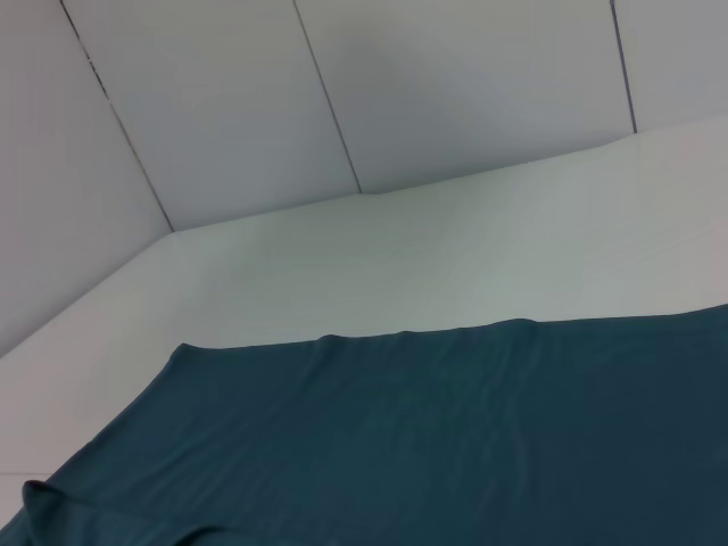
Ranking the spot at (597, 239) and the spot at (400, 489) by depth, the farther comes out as the spot at (597, 239).
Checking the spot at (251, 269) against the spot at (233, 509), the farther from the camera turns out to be the spot at (251, 269).
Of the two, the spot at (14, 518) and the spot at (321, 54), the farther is the spot at (321, 54).
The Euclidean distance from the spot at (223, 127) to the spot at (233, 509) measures 724 mm.
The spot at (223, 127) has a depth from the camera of 1070 mm.
